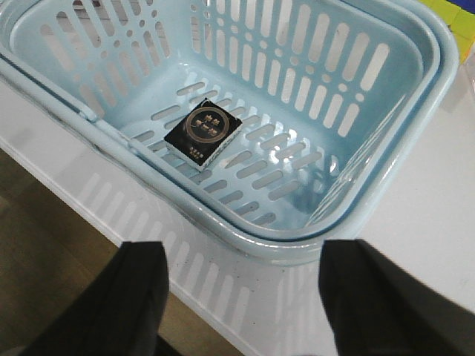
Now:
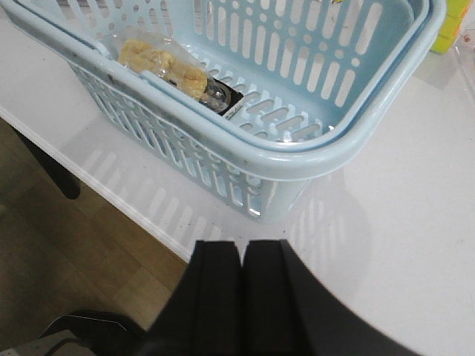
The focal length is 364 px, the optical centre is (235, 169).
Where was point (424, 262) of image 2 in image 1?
hidden
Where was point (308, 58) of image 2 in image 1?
[310, 88]
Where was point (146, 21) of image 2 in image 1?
[141, 44]
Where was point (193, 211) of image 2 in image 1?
[190, 247]
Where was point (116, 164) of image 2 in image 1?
[111, 195]
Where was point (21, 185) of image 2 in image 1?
[24, 179]
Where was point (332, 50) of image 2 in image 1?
[336, 83]
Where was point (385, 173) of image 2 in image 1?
[389, 206]
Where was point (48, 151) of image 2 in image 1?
[42, 180]
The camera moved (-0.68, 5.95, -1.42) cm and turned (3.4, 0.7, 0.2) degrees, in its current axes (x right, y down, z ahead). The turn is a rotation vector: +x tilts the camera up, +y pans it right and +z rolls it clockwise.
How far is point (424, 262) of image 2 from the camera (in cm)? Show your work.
Same point in image 1: hidden, so can't triangulate
Depth by eye ≈ 36.3 cm
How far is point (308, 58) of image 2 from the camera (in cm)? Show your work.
Same point in image 1: (310, 88)
Lens distortion: small
Without the rotation = (310, 88) rotated by (-3.4, -0.7, -0.2) degrees = (304, 110)
Parallax in y = 110 - 58 = 52 px
Pixels from centre = 110 - 169 = -59 px
Depth = (focal length * move down - pixels from centre * move ahead) / parallax = (364 * 5.95 - (-59) * (-1.42)) / 52 = (2165.8 - 83.78) / 52 = 2082.02 / 52 = 40.0 cm
